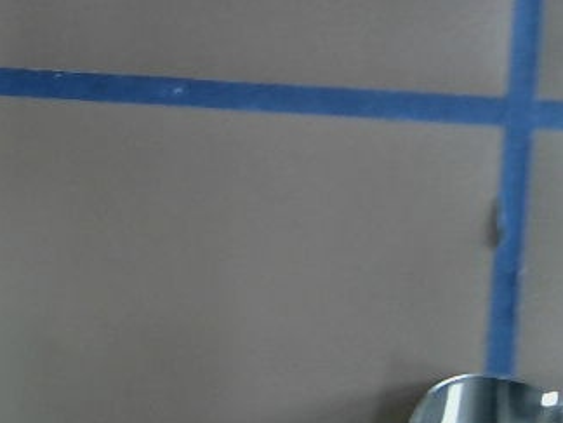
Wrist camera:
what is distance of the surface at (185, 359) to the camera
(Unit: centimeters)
28.7 centimeters

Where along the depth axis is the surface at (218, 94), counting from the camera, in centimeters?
28.1 centimeters

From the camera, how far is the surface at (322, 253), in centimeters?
28.7 centimeters

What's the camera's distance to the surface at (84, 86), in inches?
10.9 inches

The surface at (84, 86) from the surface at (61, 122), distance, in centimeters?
1.5 centimeters

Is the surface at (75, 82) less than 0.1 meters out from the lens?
no

